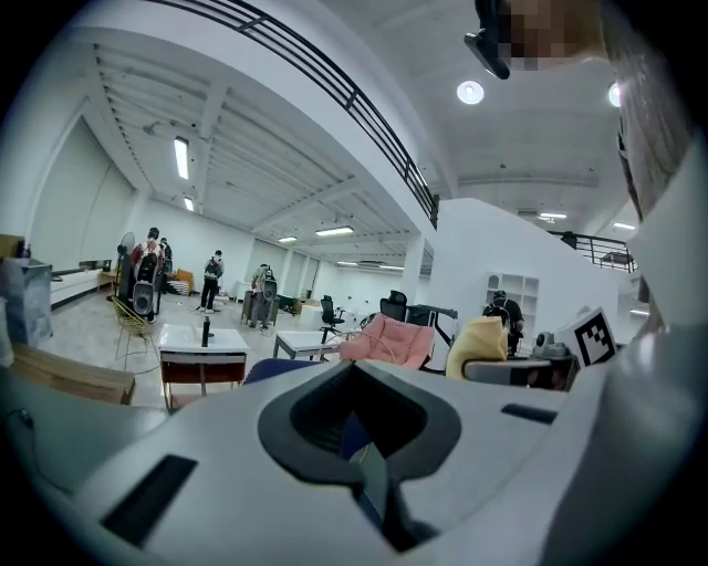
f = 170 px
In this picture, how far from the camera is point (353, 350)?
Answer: 4.5 feet
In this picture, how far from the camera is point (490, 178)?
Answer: 14.8 feet
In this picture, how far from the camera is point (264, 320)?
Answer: 12.3 feet
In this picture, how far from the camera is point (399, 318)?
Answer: 7.2 feet
